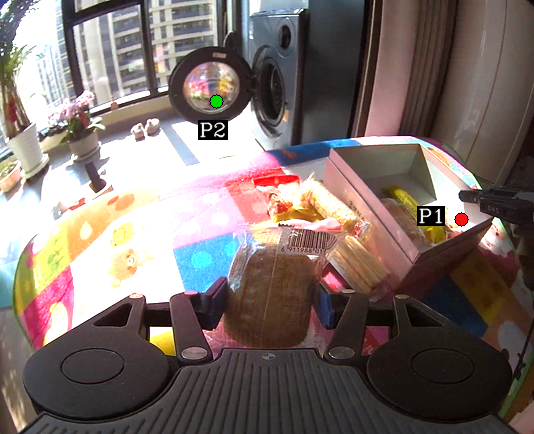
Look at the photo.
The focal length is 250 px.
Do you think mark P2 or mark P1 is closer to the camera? The closer one is mark P1.
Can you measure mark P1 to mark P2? Somewhere around 144.2 centimetres.
